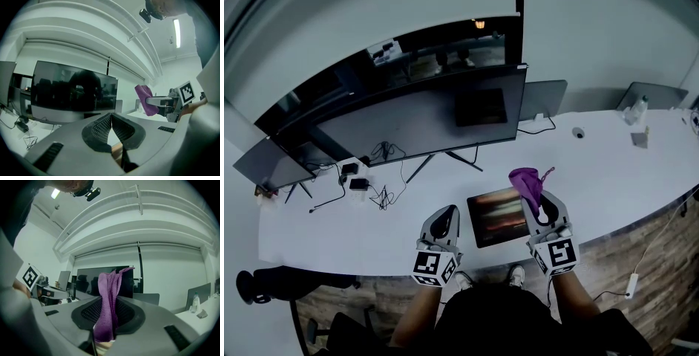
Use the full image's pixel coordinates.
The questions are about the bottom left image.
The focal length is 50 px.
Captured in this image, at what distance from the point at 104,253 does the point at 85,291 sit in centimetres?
80.6

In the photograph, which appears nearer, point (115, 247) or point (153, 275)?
point (153, 275)

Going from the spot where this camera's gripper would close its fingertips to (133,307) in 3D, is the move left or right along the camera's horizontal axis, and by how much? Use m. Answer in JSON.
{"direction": "right", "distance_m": 0.039}

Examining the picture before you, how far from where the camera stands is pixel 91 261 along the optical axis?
44.47 inches

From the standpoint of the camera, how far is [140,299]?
14.64 inches

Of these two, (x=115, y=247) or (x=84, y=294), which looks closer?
(x=84, y=294)

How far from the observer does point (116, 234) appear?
763 millimetres

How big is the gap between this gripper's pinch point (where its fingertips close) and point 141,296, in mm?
424

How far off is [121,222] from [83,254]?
3.778ft

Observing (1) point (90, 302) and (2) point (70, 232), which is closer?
(1) point (90, 302)

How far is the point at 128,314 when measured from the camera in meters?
0.061

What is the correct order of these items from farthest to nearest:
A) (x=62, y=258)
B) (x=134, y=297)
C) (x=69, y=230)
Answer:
(x=69, y=230) > (x=62, y=258) > (x=134, y=297)

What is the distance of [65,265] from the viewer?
1247 millimetres

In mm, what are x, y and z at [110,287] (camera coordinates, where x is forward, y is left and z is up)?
(105, -1, -36)

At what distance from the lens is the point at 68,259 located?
1251mm

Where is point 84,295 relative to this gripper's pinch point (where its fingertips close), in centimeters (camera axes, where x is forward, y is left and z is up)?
(34.9, 24.6, -20.3)

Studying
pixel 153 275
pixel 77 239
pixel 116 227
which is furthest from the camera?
pixel 77 239

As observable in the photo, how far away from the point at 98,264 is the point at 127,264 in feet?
1.863

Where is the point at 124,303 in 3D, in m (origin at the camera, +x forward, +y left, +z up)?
(0.074, -0.023, -0.056)

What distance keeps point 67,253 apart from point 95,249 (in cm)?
121.5

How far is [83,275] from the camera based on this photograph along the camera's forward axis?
50.5 centimetres

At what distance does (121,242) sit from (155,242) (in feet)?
1.947

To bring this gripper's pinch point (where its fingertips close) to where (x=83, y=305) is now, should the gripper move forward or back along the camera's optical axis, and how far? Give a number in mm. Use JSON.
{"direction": "back", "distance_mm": 47}

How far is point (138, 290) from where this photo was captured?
2.095 ft

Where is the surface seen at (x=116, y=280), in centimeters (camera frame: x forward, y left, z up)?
(10.4, -1.3, -2.1)

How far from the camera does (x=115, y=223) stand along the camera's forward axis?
710 mm

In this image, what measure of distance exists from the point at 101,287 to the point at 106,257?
3.000 feet
